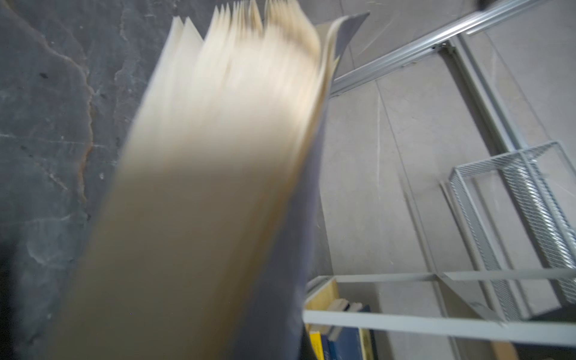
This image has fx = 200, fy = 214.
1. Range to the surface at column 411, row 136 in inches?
Around 21.6 inches
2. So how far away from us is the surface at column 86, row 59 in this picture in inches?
Around 4.8 inches
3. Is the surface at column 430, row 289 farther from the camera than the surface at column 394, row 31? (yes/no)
No
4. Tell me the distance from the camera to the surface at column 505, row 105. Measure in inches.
Around 18.3 inches
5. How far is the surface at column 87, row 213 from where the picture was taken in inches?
Around 4.2 inches
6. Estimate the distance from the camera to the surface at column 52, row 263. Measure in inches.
Around 3.6 inches
